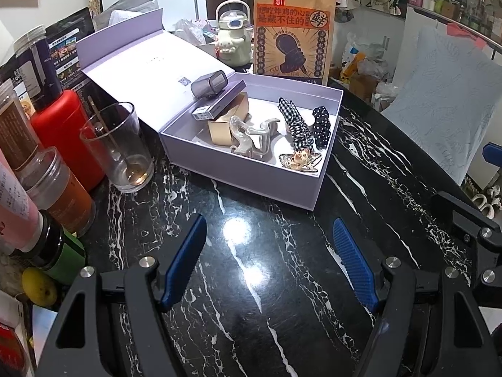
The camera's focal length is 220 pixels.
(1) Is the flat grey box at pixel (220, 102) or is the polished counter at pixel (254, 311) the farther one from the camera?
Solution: flat grey box
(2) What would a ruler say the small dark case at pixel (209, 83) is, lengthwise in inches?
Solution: 2.4
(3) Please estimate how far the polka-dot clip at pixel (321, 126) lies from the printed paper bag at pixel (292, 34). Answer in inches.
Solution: 7.4
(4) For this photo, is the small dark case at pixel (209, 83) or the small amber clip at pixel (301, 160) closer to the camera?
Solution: small amber clip
